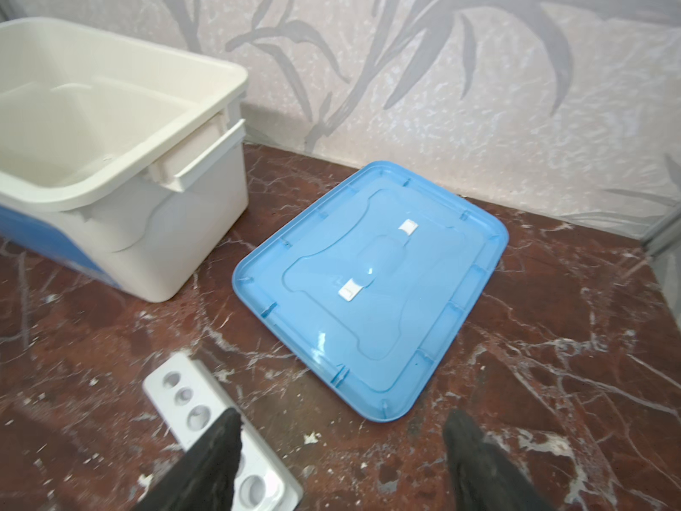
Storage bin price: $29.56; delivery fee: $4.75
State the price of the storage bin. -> $29.56
For a two-finger grasp, how wide is the blue lid located at 374,283? -> 0.255m.
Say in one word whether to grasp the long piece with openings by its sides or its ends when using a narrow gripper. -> Sides
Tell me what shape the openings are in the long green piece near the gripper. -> It's white, with round openings.
depth from camera for the blue lid located at 374,283 -> 0.364m.
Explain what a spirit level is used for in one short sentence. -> It shows whether a surface is perfectly horizontal or vertical.
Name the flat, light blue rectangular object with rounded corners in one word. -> Lid
